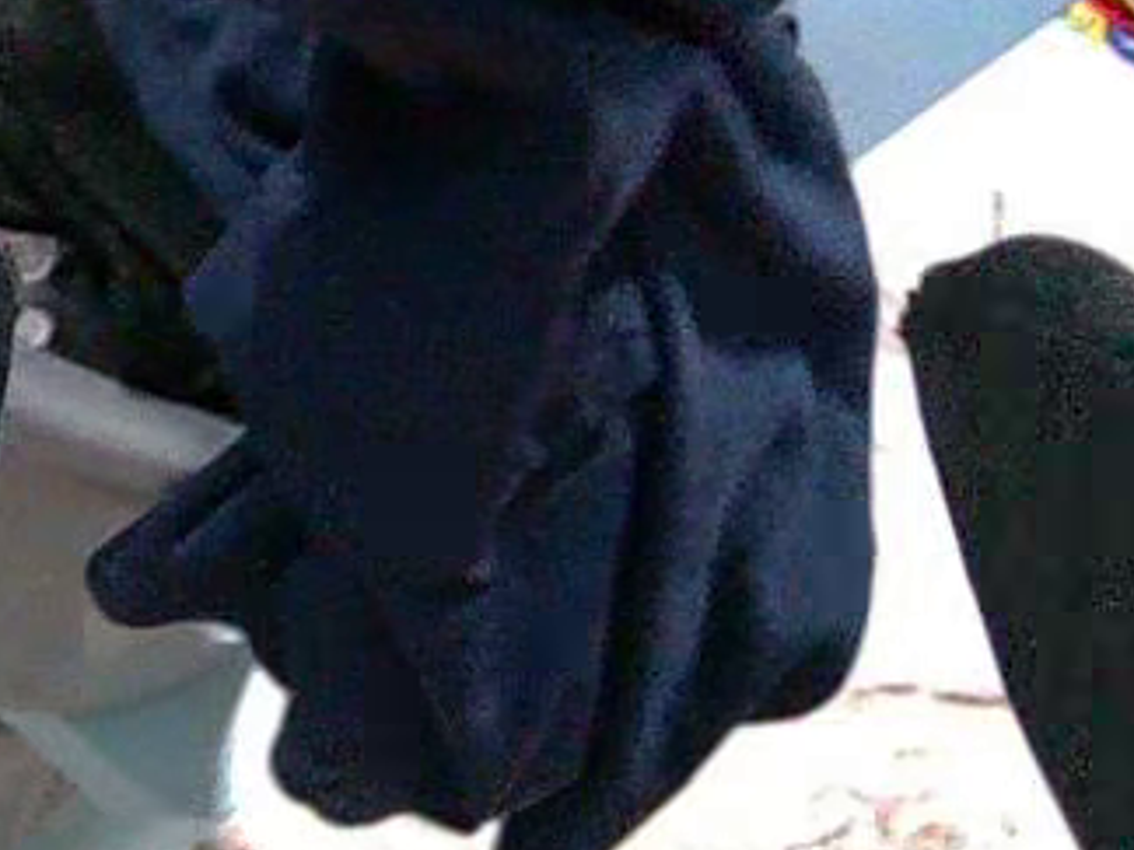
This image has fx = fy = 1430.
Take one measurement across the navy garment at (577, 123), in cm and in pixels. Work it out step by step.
Actual size ≈ 12.9 cm
Edges: (113, 33), (844, 176)
Apparent size = √((844 - 113)² + (176 - 33)²) = 745 px
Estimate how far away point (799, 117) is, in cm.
22.0
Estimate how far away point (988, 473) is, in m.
0.10
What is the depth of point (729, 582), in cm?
23.4
